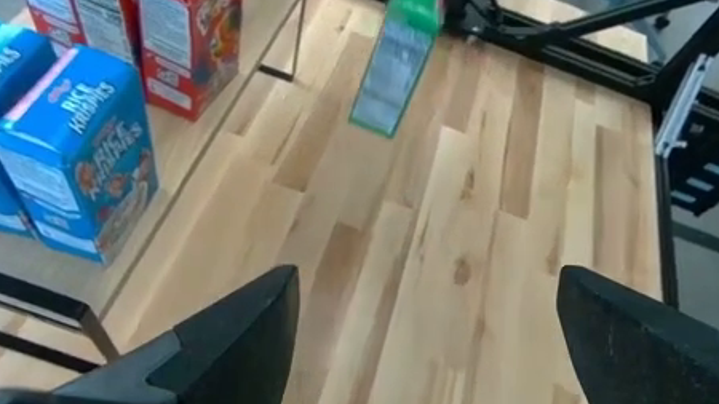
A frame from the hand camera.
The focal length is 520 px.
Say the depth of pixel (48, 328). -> 46.7 centimetres
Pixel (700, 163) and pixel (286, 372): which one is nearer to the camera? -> pixel (286, 372)
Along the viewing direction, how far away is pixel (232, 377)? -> 7.3 centimetres
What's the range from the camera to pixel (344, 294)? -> 53.7 centimetres
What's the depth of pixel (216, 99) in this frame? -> 44.8 centimetres
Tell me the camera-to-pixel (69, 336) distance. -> 46.7 centimetres
